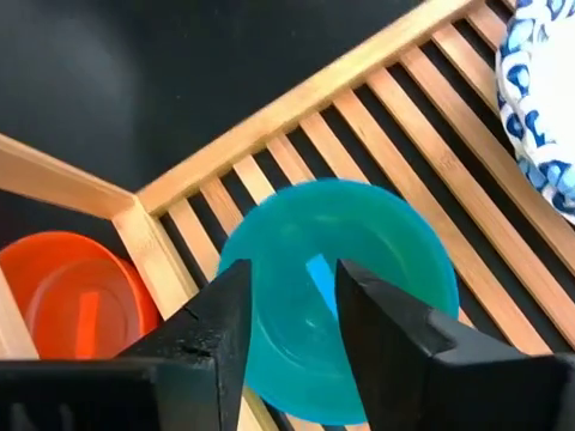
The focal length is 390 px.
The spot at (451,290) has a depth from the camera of 18 cm.
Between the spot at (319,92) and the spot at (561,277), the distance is 18 cm.
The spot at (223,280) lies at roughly 9 cm from the camera.
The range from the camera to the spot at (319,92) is 25 cm.
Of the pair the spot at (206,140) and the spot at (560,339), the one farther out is the spot at (206,140).
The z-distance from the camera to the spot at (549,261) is 23 cm.
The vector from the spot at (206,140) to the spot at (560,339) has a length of 25 cm.
